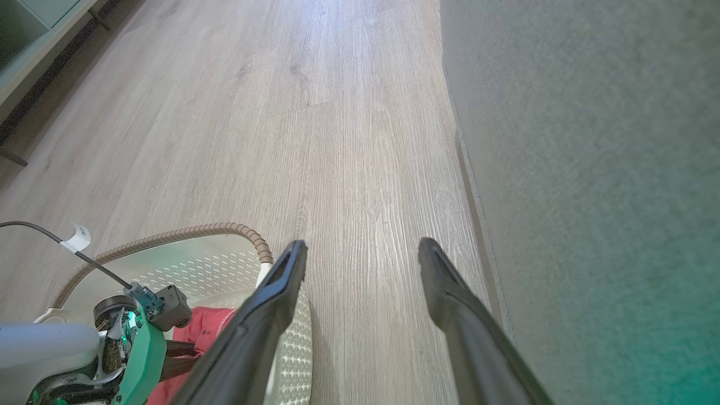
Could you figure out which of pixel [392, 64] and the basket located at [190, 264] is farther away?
pixel [392, 64]
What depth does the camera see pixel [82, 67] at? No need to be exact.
about 126 cm
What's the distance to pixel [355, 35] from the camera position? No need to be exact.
about 70 cm
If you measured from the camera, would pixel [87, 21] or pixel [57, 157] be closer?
pixel [57, 157]
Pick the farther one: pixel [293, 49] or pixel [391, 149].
pixel [293, 49]
